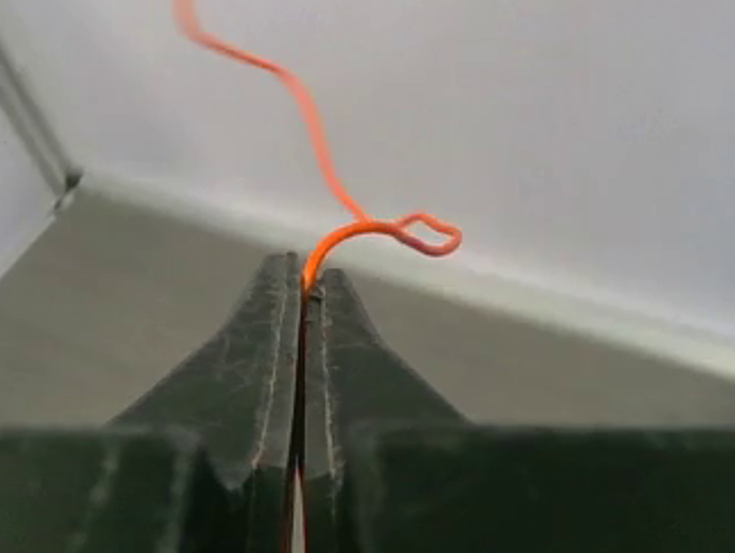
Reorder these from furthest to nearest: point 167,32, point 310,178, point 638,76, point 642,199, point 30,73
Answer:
1. point 30,73
2. point 310,178
3. point 167,32
4. point 642,199
5. point 638,76

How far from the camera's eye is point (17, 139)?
3.013 ft

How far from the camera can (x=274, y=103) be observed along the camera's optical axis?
0.722 m

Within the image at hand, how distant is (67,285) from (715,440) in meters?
0.863

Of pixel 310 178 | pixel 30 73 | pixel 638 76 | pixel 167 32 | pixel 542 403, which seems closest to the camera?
pixel 638 76

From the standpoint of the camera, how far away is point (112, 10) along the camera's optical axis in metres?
0.724

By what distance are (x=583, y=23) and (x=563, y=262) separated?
0.229 meters

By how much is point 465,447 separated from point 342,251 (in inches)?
30.21

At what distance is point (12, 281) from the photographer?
865 mm

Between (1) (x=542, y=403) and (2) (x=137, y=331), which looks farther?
(2) (x=137, y=331)

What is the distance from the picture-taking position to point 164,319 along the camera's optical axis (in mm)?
792

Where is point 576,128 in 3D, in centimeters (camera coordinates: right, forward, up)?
(13.8, 59.3, 9.9)

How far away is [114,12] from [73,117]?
198mm

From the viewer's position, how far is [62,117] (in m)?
0.902

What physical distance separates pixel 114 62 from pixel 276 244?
22.2 cm

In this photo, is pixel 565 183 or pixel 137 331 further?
pixel 137 331

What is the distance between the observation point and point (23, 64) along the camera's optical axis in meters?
0.860

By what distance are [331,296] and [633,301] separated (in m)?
0.611

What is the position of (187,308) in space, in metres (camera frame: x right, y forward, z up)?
(-0.161, 0.796, -0.027)

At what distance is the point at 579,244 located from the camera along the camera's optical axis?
68.1 cm

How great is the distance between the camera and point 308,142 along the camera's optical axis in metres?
0.741

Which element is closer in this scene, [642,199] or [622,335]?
[642,199]

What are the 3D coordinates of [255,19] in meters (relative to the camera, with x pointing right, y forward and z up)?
(-0.084, 0.654, 0.194)
